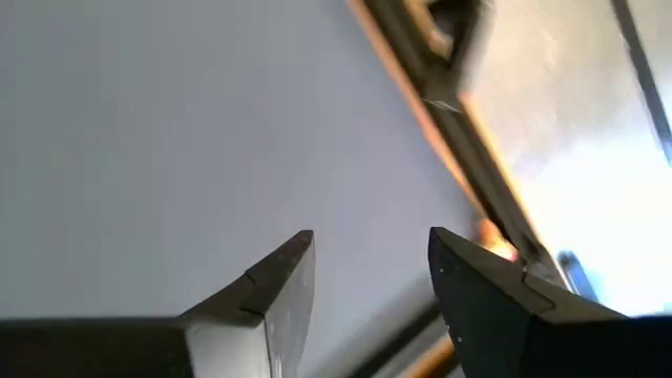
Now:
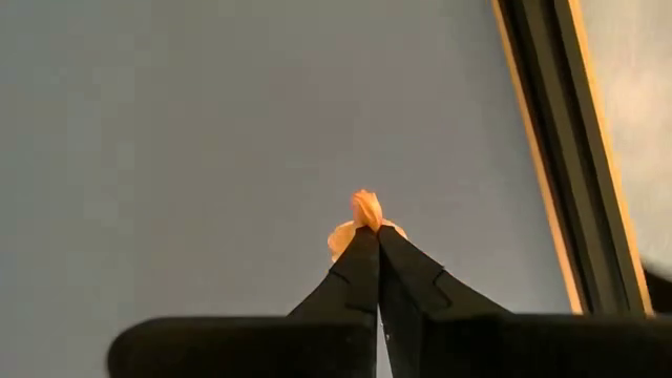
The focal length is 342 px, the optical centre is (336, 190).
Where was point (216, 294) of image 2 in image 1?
[33, 123]
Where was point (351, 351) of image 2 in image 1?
on the gripper
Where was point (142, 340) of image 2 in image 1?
on the gripper
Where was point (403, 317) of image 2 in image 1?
on the gripper
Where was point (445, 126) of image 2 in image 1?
out of view
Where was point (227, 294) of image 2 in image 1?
[45, 119]
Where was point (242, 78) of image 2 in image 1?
out of view
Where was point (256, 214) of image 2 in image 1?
[36, 19]
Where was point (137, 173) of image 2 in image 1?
out of view
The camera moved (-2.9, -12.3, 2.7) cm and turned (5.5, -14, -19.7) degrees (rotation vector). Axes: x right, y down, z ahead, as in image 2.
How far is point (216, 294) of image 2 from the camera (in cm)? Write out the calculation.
Match in image 1: (33, 123)
Lens distortion: small
Corrected for the turn = (33, 123) rotated by (-5.5, 14, 19.7) degrees = (188, 95)
Shift in y = 95 - 294 = -199 px
Pixels from centre = 95 - 190 = -95 px
Depth = (focal length · move down - pixels from centre · move ahead) / shift = (342 · (-12.3) - (-95) · 2.7) / (-199) = (-4206.6 - (-256.5)) / (-199) = -3950.1 / (-199) = 19.8 cm
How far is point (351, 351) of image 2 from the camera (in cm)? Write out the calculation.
Match in image 1: it moves with the camera, so can't triangulate
Depth ≈ 3.6 cm
